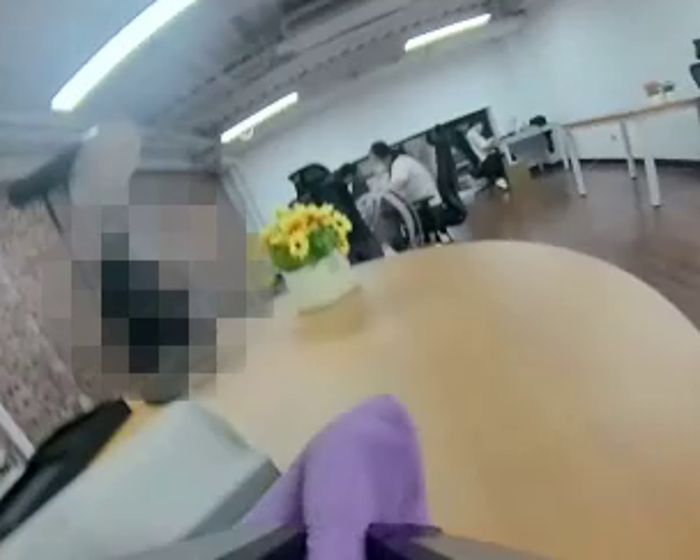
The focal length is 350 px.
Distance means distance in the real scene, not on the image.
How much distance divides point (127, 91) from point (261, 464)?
4400 mm

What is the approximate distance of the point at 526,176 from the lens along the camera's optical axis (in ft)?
16.662

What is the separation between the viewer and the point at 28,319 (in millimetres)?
2016

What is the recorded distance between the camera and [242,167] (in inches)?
209.01

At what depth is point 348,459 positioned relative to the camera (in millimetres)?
101

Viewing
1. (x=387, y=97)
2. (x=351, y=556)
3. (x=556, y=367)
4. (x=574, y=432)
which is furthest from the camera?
(x=387, y=97)

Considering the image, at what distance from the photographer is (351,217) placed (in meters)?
2.197

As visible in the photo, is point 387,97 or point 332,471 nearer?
point 332,471

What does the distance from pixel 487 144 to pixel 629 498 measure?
5717mm

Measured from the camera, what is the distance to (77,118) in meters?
2.797

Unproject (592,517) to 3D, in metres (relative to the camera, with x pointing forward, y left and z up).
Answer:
(0.119, -0.116, -0.104)

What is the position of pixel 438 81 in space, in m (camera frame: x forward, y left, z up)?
(4.885, -1.293, 2.935)

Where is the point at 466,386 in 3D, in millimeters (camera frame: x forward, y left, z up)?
(253, -91, -80)

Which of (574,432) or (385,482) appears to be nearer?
(385,482)

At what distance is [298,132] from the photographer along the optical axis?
515.4 cm

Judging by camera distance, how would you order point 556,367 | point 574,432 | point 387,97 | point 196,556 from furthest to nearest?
point 387,97 → point 556,367 → point 574,432 → point 196,556

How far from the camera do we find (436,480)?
0.179m

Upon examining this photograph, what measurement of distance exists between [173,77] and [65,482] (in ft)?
14.219

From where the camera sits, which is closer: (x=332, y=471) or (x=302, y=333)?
(x=332, y=471)

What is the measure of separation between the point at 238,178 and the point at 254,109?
1.072 metres

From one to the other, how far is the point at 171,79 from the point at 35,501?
4.404 m

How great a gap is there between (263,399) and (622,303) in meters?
0.377

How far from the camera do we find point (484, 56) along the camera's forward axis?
471.4 cm
